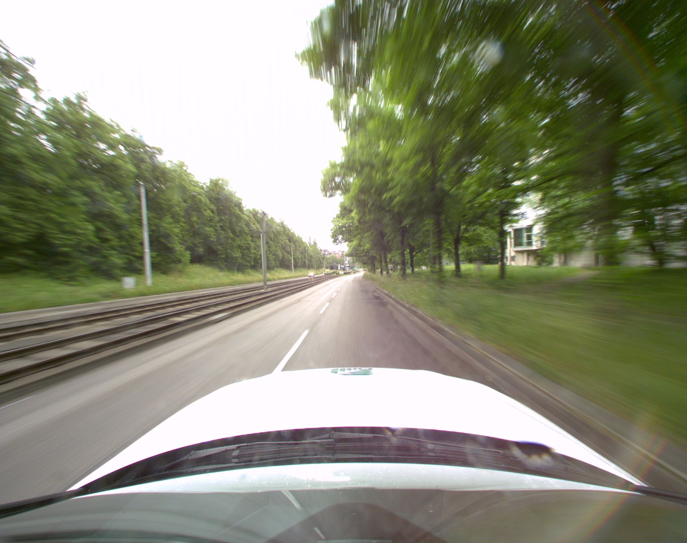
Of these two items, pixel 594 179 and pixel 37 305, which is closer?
pixel 594 179

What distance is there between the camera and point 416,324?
727 centimetres

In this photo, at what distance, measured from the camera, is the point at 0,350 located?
5.55 meters

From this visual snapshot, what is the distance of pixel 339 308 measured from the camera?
1083cm

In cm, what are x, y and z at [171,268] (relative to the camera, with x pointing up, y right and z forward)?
(12, -2114, 3075)

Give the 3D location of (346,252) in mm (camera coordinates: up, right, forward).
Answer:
(3184, -339, 47754)

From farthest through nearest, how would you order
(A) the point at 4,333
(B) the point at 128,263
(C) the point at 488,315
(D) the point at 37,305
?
(B) the point at 128,263 → (D) the point at 37,305 → (A) the point at 4,333 → (C) the point at 488,315

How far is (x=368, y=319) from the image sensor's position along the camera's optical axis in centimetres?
810

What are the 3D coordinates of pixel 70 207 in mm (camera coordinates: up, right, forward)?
(4998, -22727, 21001)

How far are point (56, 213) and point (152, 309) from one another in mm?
15647

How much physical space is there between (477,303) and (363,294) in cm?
1177

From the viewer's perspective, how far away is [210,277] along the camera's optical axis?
121ft

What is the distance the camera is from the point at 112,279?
23.0 metres

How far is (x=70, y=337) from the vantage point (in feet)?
20.1

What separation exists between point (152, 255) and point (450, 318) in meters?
31.3

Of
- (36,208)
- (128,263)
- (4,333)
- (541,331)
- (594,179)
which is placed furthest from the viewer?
(128,263)

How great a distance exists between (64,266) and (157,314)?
16.7 meters

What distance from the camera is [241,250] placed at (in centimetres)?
5032

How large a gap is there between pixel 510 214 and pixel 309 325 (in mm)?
16574

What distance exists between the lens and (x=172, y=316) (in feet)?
31.3

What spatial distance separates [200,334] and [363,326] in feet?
13.9

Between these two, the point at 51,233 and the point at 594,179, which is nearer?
the point at 594,179

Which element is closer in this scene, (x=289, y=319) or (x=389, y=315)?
(x=289, y=319)
